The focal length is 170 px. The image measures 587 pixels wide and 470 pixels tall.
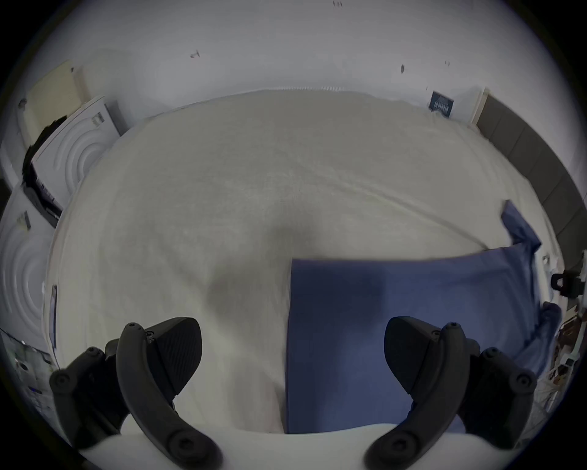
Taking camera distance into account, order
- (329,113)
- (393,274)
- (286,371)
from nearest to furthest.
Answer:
(286,371)
(393,274)
(329,113)

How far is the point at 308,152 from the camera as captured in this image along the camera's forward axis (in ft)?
0.884

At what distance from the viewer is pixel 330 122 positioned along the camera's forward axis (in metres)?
0.348

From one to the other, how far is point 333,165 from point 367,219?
10.9 centimetres

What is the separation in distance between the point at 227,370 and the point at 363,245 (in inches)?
7.00

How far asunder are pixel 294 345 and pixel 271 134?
362mm

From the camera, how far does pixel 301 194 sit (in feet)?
0.702

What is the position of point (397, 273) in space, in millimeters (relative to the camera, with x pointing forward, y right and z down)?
(151, 104, 38)

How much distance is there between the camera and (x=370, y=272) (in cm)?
15.5

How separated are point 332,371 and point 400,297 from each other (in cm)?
9.1

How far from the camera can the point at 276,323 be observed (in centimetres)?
13.7

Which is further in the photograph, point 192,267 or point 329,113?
point 329,113

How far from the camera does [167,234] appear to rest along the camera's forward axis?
0.197m

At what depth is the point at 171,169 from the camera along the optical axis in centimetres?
28.9

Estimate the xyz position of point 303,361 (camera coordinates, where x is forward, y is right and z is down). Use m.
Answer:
(0.119, 0.008, 0.103)

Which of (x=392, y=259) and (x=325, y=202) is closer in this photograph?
(x=392, y=259)

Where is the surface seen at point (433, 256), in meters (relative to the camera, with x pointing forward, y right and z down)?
(0.156, 0.159, 0.023)

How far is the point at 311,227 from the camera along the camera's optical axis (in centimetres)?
18.7

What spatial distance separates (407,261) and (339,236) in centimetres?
7.9

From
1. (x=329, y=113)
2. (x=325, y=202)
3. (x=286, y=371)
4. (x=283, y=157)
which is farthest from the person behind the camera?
(x=329, y=113)

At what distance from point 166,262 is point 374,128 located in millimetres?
471

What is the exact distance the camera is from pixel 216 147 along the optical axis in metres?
0.314

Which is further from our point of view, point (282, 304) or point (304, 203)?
point (304, 203)
